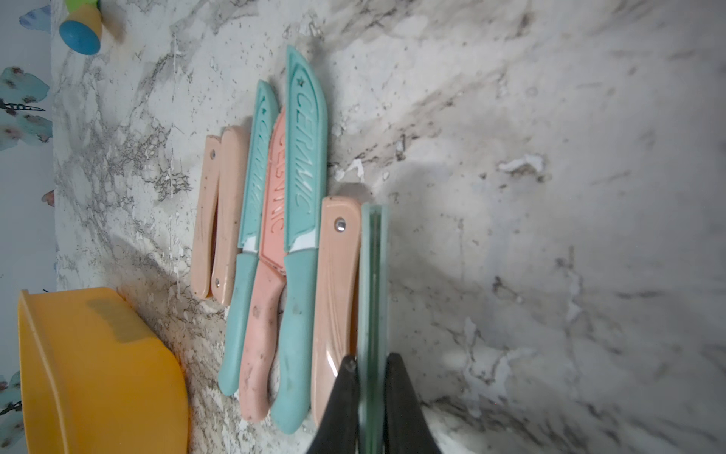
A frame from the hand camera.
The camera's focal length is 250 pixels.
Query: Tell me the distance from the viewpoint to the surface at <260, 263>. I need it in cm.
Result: 13.6 cm.
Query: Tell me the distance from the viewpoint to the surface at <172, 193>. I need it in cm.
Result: 20.7 cm.
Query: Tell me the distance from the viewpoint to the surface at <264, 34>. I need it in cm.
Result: 14.0 cm.
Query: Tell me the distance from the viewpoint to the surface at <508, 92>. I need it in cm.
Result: 7.9 cm.
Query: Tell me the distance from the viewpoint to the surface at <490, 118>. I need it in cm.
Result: 8.2 cm.
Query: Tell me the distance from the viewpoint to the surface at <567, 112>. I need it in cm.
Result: 7.2 cm.
